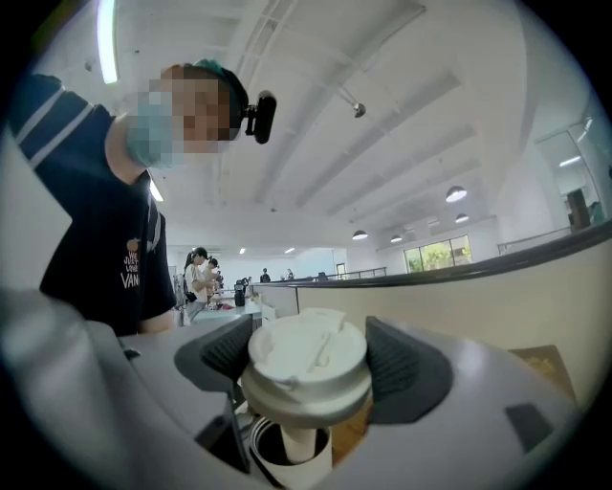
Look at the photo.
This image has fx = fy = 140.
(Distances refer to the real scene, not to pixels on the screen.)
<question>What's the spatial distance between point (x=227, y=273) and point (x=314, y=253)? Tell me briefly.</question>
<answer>It comes to 3.54m.</answer>
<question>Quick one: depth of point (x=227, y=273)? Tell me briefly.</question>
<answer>Around 5.01m.</answer>
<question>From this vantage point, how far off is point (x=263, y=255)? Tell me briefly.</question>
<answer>About 5.58m.</answer>
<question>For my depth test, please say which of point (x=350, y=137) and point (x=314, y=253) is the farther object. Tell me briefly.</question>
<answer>Farther: point (x=314, y=253)</answer>
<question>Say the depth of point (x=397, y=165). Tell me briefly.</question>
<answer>I'd estimate 3.17m.</answer>
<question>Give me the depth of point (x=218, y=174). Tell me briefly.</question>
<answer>About 2.82m from the camera.</answer>
